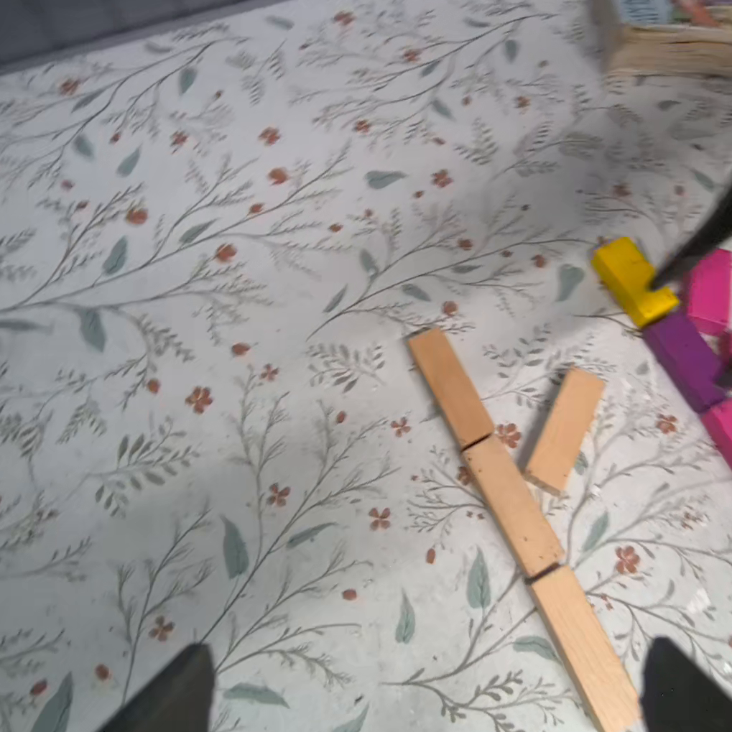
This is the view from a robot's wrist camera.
Is the yellow block @ (629, 279) over to the right of my hand?
yes

To move the purple block @ (687, 360) onto the spot where the yellow block @ (629, 279) is, which way and how far in camera left/right, up/down and forward/back? Answer in inches. Round it. Use signs: + is right and up and forward.
(-1, 2, 1)

